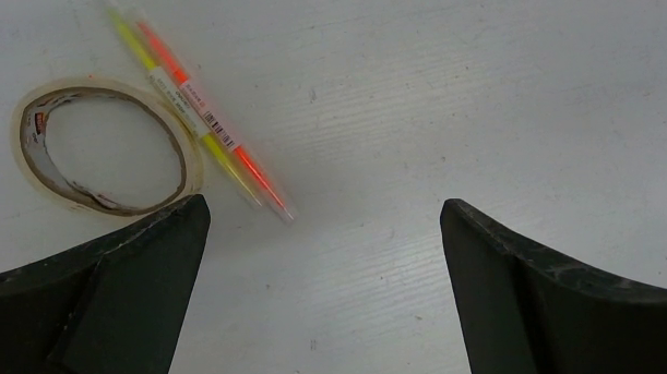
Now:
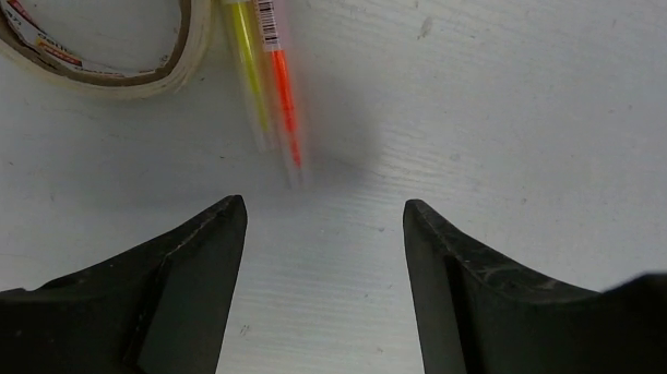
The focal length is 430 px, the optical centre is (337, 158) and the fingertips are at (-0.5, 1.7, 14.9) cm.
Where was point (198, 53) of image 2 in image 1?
[194, 169]
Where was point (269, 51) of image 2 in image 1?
[232, 151]
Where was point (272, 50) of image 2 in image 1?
[233, 149]
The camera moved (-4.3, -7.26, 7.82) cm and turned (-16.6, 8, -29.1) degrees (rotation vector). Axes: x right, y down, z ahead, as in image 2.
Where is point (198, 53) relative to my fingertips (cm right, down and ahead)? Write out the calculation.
In image 1: (194, 169)
Lens distortion: small
With the camera's turn undone = (194, 169) rotated by (16.6, -8, 29.1) degrees = (163, -54)
Disparity in y = -54 - 53 = -107 px
Pixels from centre = -54 - 158 = -212 px
Depth = (focal length * move down - pixels from centre * move ahead) / disparity = (430 * (-7.26) - (-212) * 7.82) / (-107) = (-3121.8 - (-1657.84)) / (-107) = -1463.96 / (-107) = 13.7 cm
Right of the camera = (x - centre x) * depth / focal length = (198 - 337) * 13.7 / 430 = -4.4 cm
Down from the camera = (y - centre y) * depth / focal length = (53 - 158) * 13.7 / 430 = -3.3 cm
Offset = (right, down, depth) - fingertips = (-4.4, -3.3, 13.7) - (-0.5, 1.7, 14.9) = (-3.9, -5.0, -1.2) cm
Is that point where the fingertips would close? no
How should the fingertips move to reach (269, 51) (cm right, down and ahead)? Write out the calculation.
In image 1: (232, 151)
Lens distortion: small
With the camera's turn undone = (232, 151) rotated by (16.6, -8, 29.1) degrees = (211, -49)
Disparity in y = -49 - 51 = -100 px
Pixels from centre = -49 - 158 = -207 px
Depth = (focal length * move down - pixels from centre * move ahead) / disparity = (430 * (-7.26) - (-207) * 7.82) / (-100) = (-3121.8 - (-1618.74)) / (-100) = -1503.06 / (-100) = 15.0 cm
Right of the camera = (x - centre x) * depth / focal length = (269 - 337) * 15.0 / 430 = -2.4 cm
Down from the camera = (y - centre y) * depth / focal length = (51 - 158) * 15.0 / 430 = -3.7 cm
Offset = (right, down, depth) - fingertips = (-2.4, -3.7, 15.0) - (-0.5, 1.7, 14.9) = (-1.9, -5.4, 0.1) cm
Is that point where the fingertips would close? no
